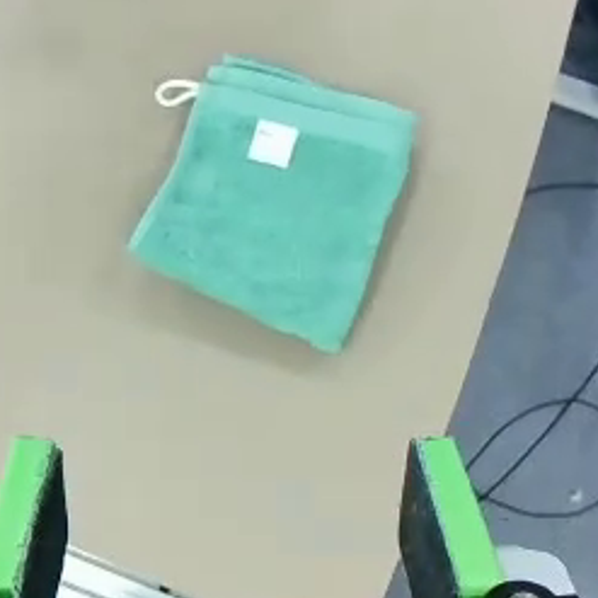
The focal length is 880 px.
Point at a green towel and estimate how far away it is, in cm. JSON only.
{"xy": [267, 219], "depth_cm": 63.5}
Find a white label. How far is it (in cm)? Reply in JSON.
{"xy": [272, 146], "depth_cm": 65.1}
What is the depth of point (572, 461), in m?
1.449
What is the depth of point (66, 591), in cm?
75.2
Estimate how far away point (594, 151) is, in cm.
155.8
